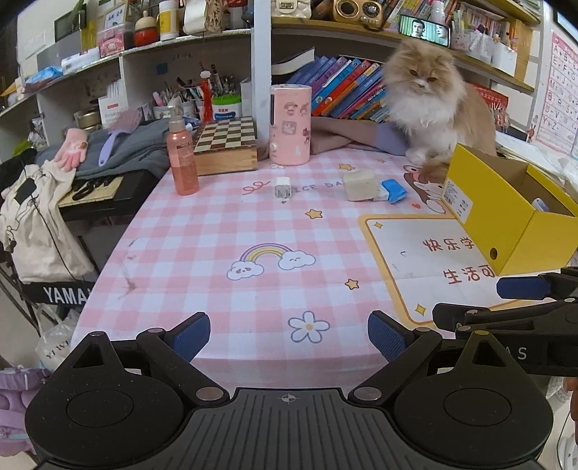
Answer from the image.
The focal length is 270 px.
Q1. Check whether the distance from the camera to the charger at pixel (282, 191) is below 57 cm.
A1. Yes

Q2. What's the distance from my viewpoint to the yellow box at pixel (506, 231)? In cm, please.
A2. 29.6

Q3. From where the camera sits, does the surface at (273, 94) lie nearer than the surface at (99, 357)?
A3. No

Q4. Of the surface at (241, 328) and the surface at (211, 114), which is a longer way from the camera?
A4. surface at (211, 114)

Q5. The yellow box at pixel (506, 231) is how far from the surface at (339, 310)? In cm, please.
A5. 27.4

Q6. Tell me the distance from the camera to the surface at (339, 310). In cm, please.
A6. 27.9

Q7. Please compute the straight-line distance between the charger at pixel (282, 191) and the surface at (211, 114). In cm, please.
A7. 38.7

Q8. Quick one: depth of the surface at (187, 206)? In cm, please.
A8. 42.6

